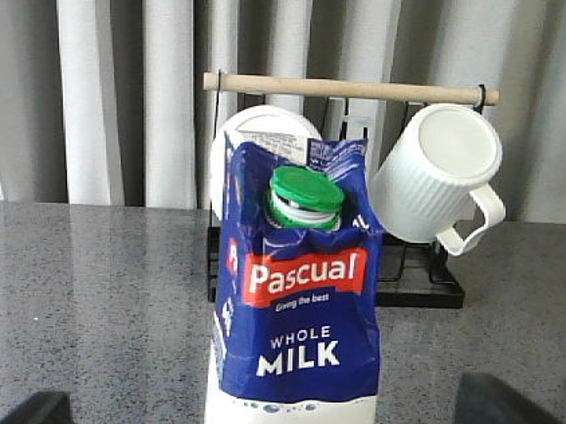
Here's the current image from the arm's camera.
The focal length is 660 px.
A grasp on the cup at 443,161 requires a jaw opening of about 9.9 centimeters.
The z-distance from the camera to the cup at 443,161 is 49.3 centimeters.
